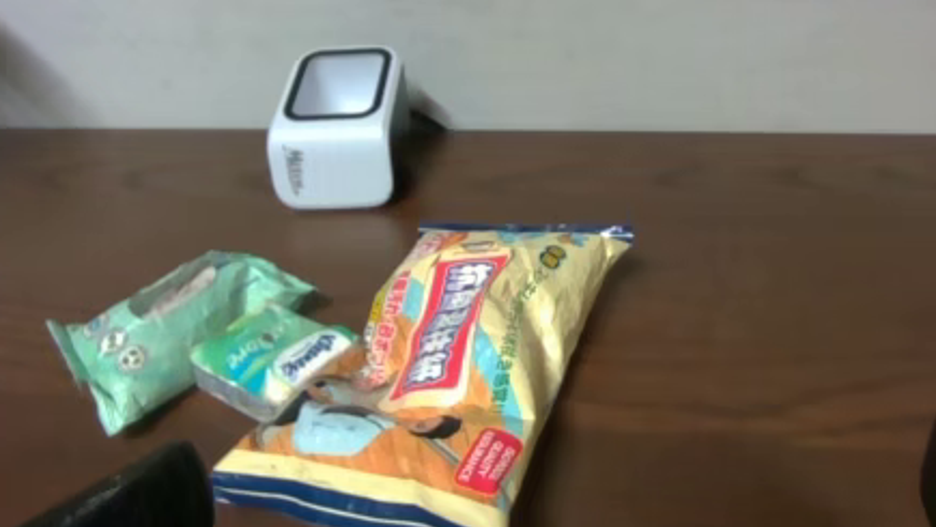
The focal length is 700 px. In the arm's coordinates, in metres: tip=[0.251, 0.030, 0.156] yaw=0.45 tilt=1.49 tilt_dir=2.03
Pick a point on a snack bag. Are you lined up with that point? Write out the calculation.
Snack bag: at (123, 351)
Spot straight below the gripper: below the picture
Offset right in the picture ≈ -0.208 m
Offset up in the picture ≈ 0.192 m
Picture right, in the arm's axes = (cos(yaw), sin(yaw)) = (cos(0.45), sin(0.45)) = (0.900, 0.435)
Picture up, in the arm's axes = (-sin(yaw), cos(yaw)) = (-0.435, 0.900)
Move = offset right · picture right + offset up · picture up = -0.208 · (0.900, 0.435) + 0.192 · (-0.435, 0.900) = (-0.271, 0.082) m
Goal = tip + move = (0.251, 0.030) + (-0.271, 0.082) = (-0.020, 0.112) m
Length of the move = √((-0.271)² + 0.082²) = 0.283 m
Lined up (within 0.02 m)? 0.283 ≥ 0.02, so no
